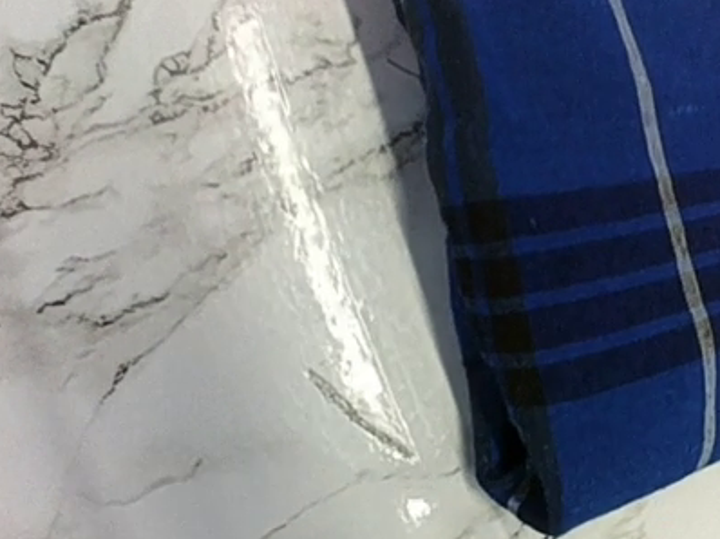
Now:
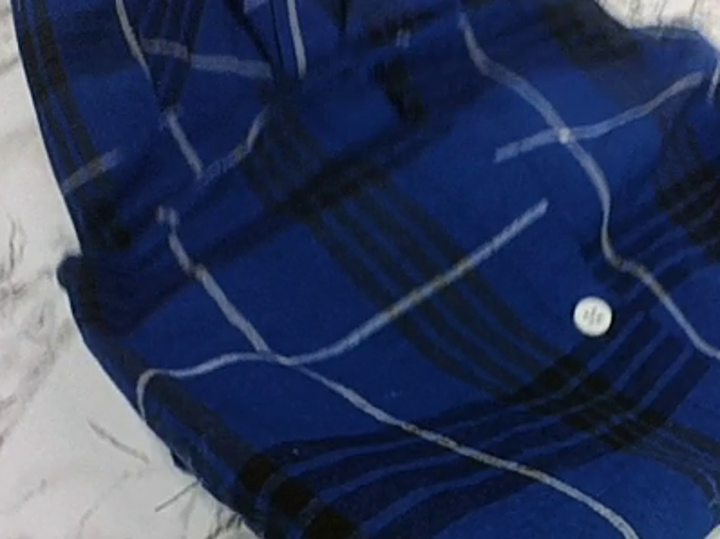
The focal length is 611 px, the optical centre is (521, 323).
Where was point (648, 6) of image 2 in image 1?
out of view
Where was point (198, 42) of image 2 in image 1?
out of view
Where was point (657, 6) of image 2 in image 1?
out of view
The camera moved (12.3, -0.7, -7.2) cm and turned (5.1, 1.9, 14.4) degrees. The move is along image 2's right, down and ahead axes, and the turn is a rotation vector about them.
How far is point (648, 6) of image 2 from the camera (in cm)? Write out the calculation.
In image 1: out of view, so can't triangulate
Depth by eye: about 35.6 cm
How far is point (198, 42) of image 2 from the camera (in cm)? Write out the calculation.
In image 1: out of view, so can't triangulate
Depth by eye: about 21.7 cm
